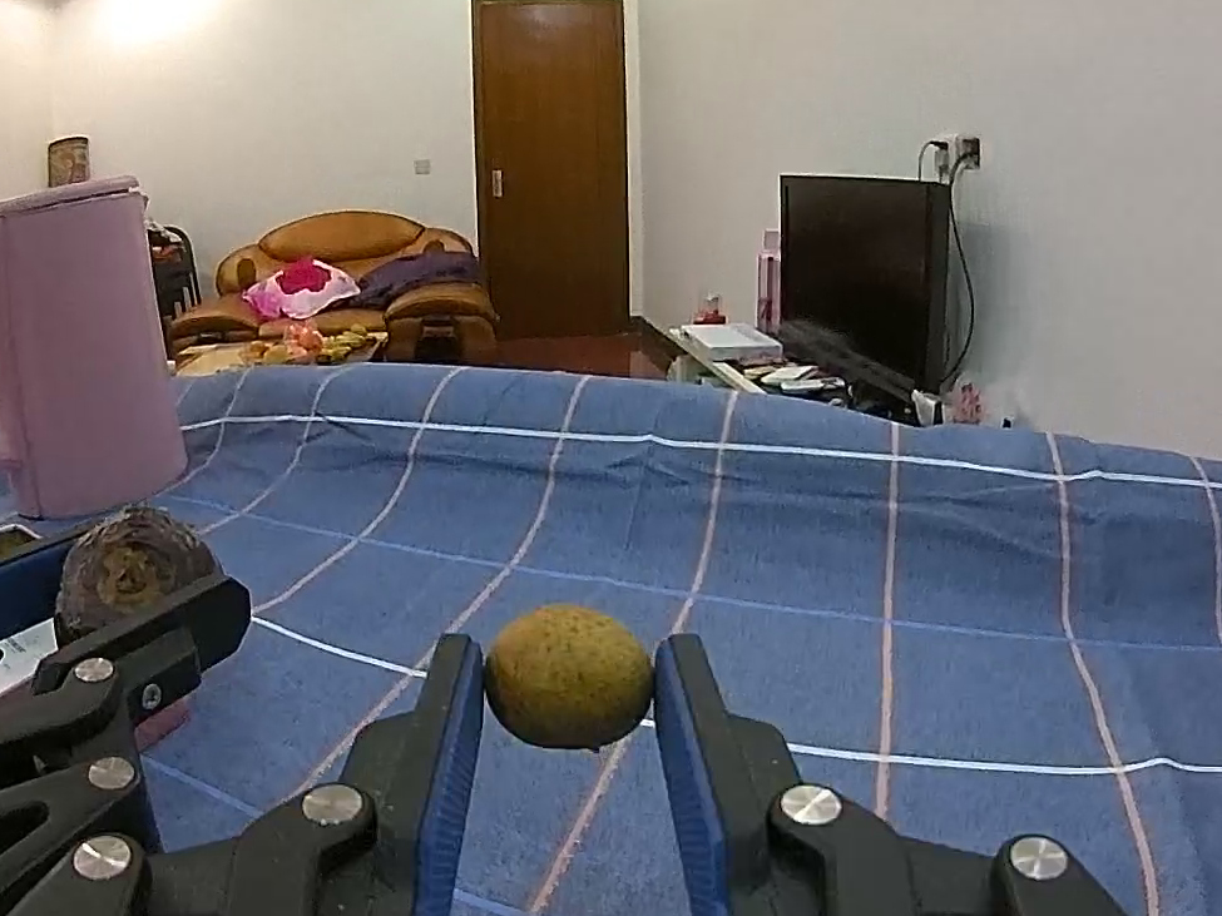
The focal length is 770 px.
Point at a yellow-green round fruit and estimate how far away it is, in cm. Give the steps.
Position in the image: (569, 693)
Edge pixels: (569, 605), (569, 749)
Apparent span = 749 − 605 = 144 px
Actual span ≈ 2.3 cm
Distance from the camera = focal length × actual span / apparent span = 770 × 2.3 / 144 = 12.3 cm
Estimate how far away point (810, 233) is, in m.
1.905
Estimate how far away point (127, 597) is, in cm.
14.3
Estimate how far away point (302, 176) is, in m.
3.963
